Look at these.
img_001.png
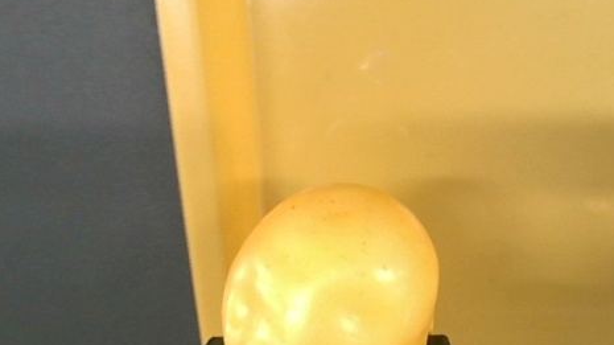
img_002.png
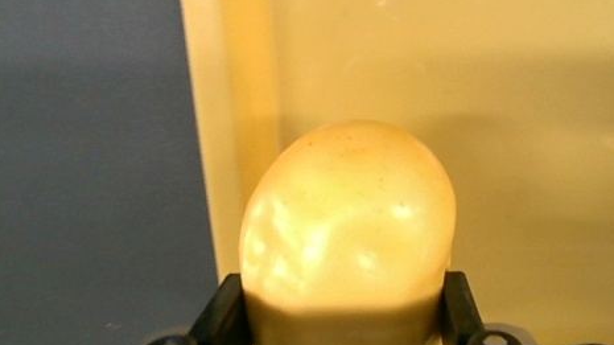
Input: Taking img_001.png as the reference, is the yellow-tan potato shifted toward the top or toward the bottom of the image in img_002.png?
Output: toward the top
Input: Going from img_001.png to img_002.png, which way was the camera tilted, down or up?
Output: down
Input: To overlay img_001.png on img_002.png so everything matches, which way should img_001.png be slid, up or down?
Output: up
